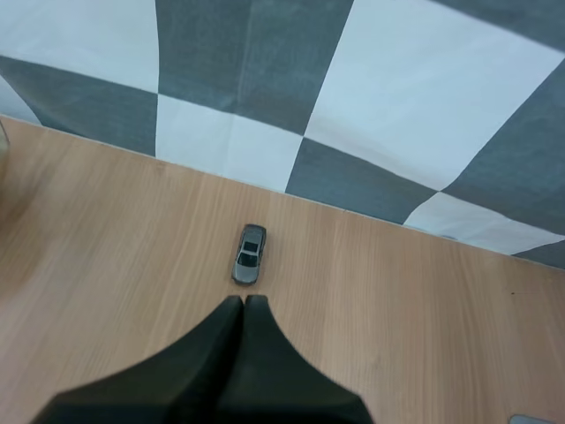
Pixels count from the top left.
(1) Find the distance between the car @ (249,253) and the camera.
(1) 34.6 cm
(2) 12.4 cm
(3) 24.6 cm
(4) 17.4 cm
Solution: 1
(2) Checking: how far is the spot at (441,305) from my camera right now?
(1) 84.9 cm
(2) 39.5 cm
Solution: 2
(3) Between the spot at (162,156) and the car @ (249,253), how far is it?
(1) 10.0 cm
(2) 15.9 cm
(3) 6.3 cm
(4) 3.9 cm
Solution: 2
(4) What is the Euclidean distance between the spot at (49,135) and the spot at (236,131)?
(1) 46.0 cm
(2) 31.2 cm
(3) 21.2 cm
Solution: 3
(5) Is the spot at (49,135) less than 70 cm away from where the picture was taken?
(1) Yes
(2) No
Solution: 1
